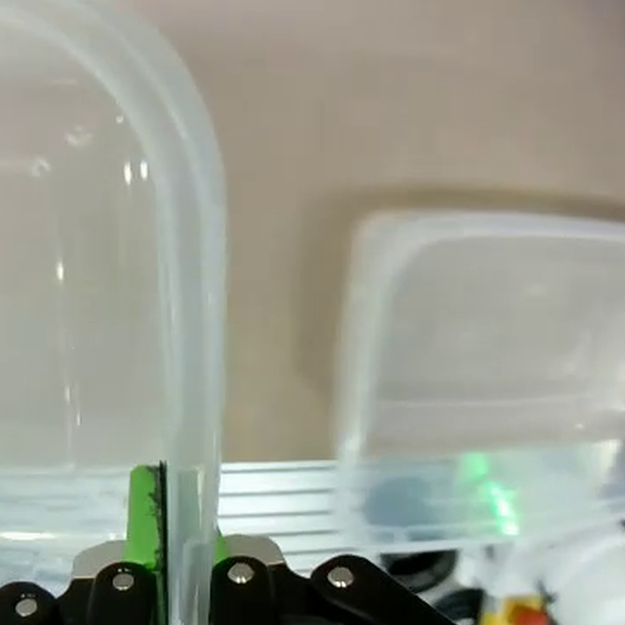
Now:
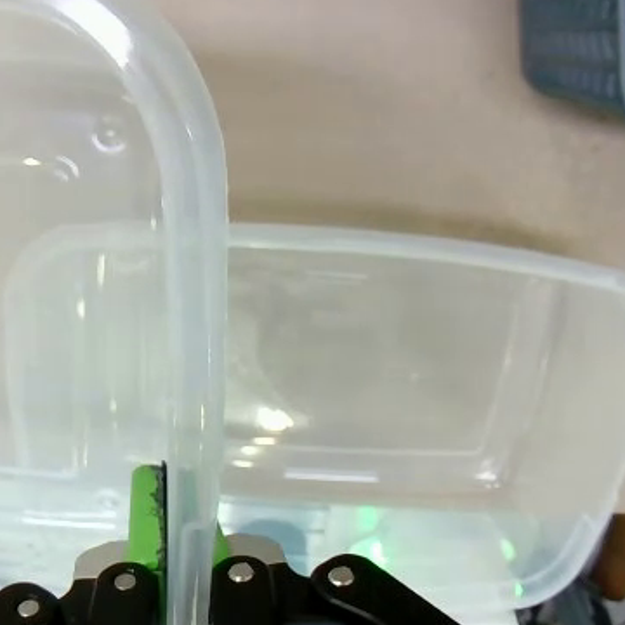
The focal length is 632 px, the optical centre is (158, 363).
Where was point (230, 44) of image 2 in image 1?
[466, 58]
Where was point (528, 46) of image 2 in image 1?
out of view
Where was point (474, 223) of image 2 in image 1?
[621, 206]
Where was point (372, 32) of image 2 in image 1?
[562, 55]
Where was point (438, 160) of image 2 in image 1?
[601, 158]
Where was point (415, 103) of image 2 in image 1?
[589, 113]
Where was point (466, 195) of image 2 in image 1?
[617, 185]
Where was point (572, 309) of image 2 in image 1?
out of view
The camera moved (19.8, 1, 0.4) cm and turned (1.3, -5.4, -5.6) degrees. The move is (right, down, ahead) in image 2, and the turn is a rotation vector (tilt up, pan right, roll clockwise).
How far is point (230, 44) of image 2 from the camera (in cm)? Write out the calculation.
In image 1: (466, 58)
Lens distortion: too large to triangulate
Estimated depth ≈ 30.3 cm
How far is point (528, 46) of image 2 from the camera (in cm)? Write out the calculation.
In image 1: out of view, so can't triangulate
Estimated depth ≈ 27.2 cm
